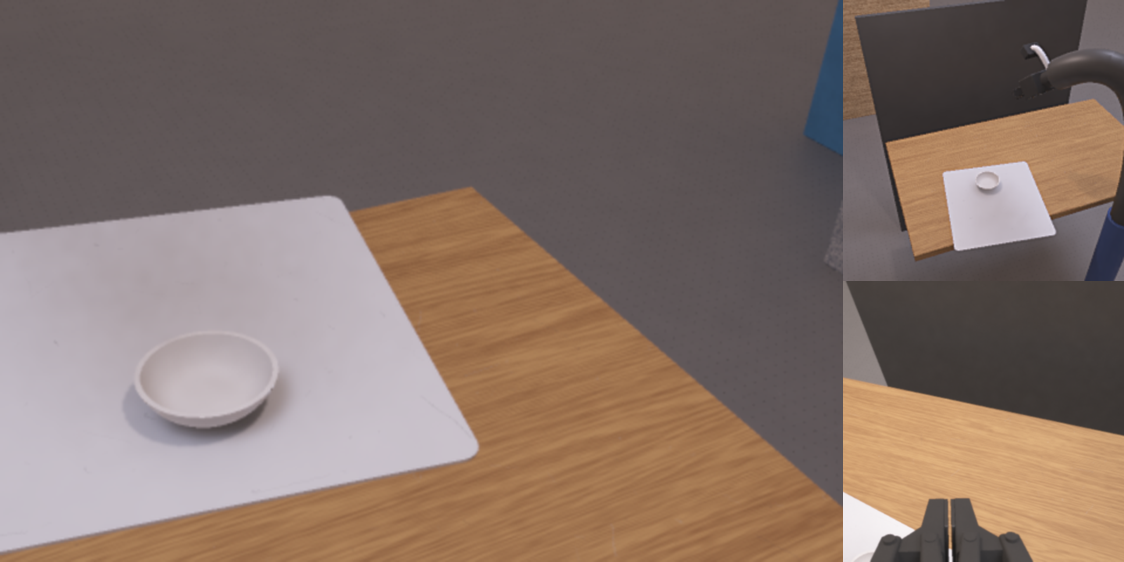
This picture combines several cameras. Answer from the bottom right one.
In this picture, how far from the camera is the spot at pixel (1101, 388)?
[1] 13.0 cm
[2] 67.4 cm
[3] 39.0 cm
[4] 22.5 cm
2
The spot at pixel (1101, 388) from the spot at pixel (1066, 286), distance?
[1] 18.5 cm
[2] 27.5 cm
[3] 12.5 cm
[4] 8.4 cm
2
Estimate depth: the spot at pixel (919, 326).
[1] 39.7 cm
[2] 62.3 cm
2
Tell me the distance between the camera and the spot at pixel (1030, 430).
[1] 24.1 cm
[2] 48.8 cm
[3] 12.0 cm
2
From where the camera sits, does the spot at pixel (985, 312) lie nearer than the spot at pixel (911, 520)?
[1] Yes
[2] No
2
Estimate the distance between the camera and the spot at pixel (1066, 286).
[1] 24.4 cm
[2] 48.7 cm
2
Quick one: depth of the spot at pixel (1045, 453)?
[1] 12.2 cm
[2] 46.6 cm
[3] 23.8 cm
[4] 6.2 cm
2
